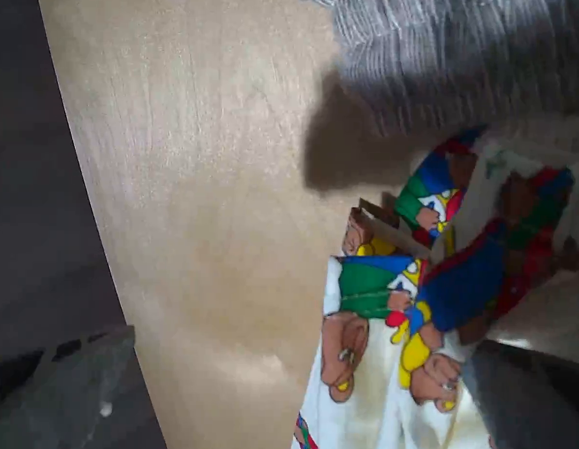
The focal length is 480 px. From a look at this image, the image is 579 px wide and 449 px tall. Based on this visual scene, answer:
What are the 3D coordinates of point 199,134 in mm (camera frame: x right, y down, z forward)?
(-41, -41, 212)

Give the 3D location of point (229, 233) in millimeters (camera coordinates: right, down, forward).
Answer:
(-29, 4, 225)

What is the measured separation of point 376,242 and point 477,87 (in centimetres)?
6.2

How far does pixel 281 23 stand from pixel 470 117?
7.9 centimetres

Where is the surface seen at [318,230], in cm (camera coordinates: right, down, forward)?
(1.1, 0.3, 18.7)

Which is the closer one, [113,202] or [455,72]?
[455,72]

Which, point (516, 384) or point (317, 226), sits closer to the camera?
point (516, 384)

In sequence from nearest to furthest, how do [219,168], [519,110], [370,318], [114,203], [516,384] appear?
[516,384] < [519,110] < [370,318] < [219,168] < [114,203]

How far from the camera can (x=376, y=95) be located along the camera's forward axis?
124 mm

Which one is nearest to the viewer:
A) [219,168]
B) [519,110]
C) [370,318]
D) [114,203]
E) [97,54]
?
[519,110]

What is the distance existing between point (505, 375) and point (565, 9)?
7.7cm

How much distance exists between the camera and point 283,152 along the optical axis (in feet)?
0.60

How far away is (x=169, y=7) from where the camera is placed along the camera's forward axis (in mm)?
194

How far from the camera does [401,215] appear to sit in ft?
0.50

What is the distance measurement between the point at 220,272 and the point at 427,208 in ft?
0.42

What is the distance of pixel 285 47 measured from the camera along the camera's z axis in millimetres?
164

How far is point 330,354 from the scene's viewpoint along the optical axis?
17.5cm

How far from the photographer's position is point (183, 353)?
305 millimetres

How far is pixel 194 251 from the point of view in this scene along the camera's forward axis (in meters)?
0.25

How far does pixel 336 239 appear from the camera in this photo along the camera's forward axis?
18.2 cm

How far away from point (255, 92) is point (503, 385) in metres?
0.14

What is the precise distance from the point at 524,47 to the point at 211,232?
0.553ft

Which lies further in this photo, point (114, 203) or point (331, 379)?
point (114, 203)
